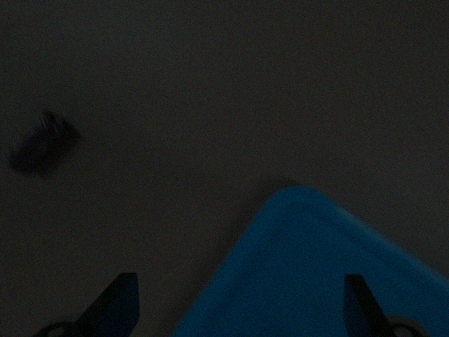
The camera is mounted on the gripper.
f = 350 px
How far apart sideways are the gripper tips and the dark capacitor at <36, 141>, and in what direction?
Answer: Left: 204 millimeters.
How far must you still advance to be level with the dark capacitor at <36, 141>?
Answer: About 169 millimeters.
